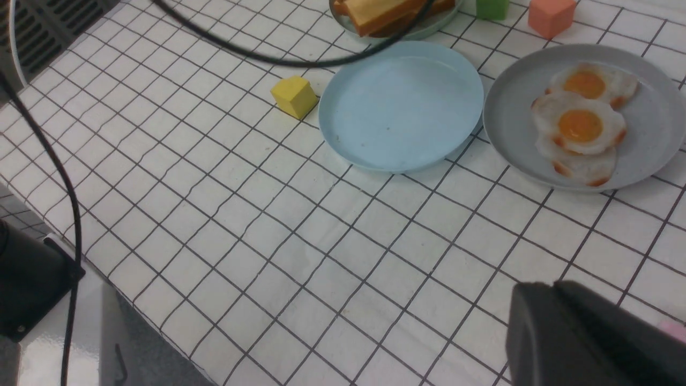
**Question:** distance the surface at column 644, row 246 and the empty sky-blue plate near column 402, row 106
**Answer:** approximately 28.0 cm

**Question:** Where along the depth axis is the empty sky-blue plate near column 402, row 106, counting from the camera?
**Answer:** approximately 55.9 cm

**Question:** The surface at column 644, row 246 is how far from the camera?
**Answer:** approximately 42.2 cm

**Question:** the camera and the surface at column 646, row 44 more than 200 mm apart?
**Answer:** yes

